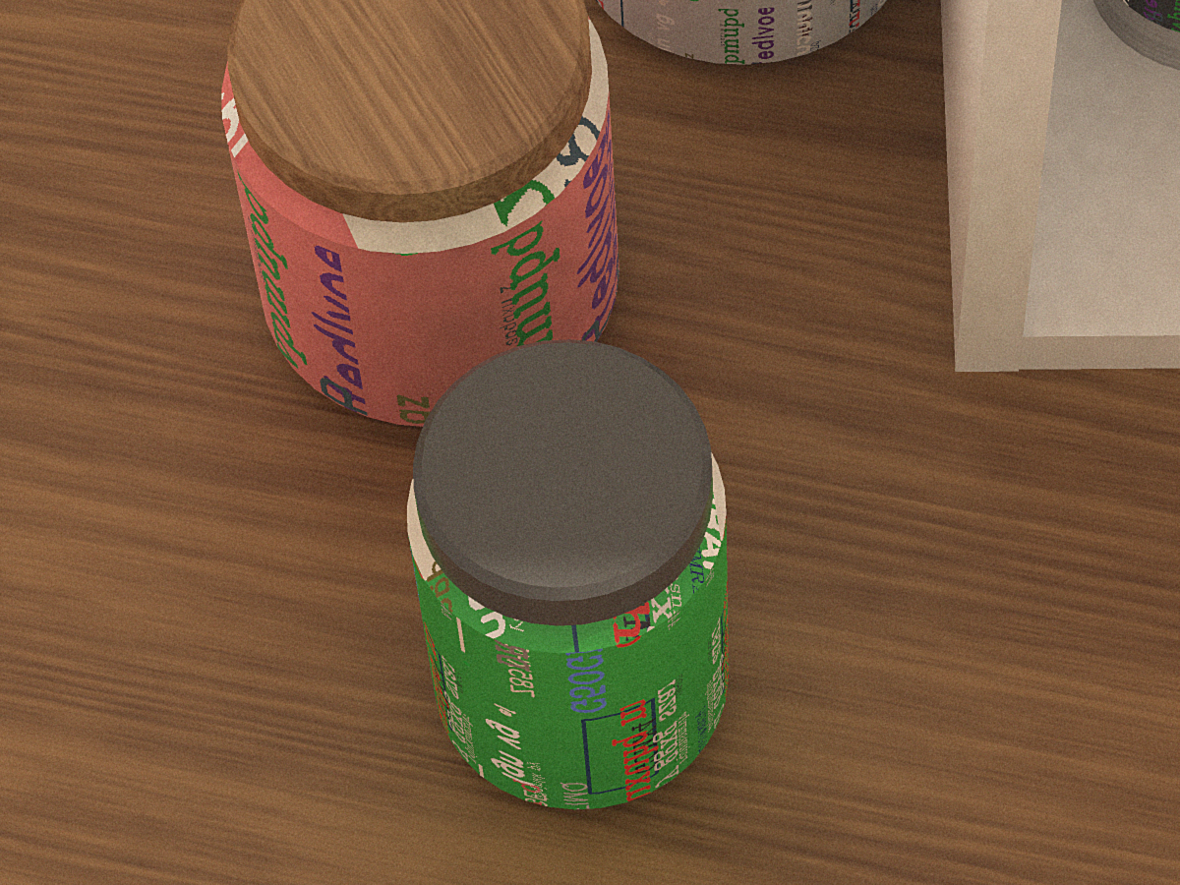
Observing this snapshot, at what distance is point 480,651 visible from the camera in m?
0.79

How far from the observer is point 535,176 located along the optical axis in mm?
827

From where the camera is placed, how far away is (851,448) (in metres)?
0.89

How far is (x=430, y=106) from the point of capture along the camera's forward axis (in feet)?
2.70

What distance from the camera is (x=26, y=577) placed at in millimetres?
884

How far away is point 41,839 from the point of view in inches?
33.49

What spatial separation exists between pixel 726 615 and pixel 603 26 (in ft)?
0.64

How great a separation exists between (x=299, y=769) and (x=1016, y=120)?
0.709 ft

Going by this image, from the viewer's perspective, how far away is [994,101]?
31.69 inches

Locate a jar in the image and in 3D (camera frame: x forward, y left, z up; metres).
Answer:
(421, 186), at (0.813, 0.036, 0.055)

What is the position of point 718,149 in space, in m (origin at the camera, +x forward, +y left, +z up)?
(0.936, -0.032, 0.072)

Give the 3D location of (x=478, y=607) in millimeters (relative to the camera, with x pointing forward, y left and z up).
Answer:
(778, 23, -34)

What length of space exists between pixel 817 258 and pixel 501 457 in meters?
0.17

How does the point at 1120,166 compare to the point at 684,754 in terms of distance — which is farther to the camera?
the point at 1120,166

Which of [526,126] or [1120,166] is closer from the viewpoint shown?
[526,126]

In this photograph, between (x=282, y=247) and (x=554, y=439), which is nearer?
(x=554, y=439)

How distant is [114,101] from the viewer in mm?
950

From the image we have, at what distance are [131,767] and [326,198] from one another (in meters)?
0.14
